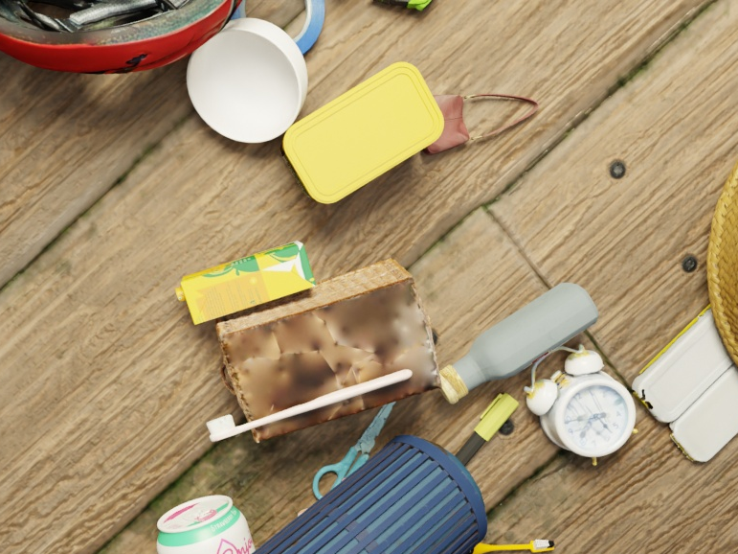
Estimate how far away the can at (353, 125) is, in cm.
78.3
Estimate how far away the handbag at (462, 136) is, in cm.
83.4
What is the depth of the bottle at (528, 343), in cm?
85.0
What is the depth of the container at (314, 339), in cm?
80.9
